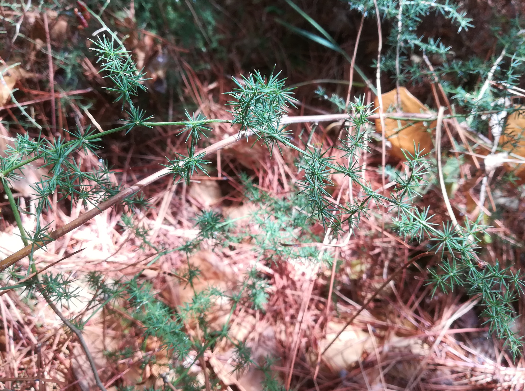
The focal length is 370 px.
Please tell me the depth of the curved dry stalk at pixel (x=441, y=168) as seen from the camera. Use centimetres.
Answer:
17.5 cm
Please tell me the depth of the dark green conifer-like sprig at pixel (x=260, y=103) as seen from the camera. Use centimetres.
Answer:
14.0 cm
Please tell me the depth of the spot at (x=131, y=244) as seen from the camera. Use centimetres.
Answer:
22.4 cm
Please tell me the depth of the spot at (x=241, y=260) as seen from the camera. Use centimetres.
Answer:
23.3 cm
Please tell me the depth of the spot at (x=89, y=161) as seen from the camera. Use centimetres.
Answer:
22.4 cm
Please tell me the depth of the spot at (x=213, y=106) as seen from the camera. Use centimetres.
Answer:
24.9 cm
